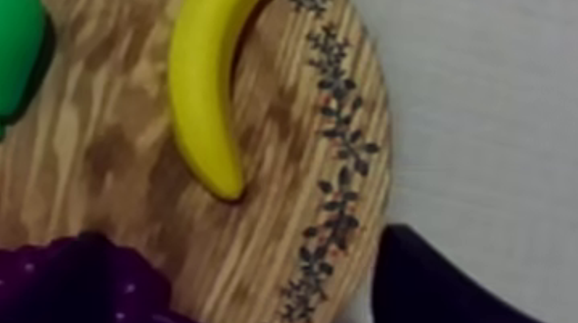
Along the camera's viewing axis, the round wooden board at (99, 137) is 14 in out.
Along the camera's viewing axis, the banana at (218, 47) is 12 in out.
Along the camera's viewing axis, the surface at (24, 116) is 14 in out.
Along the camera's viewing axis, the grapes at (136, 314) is 11 in out.
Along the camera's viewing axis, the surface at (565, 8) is 13 in out.
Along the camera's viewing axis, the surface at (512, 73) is 13 in out.
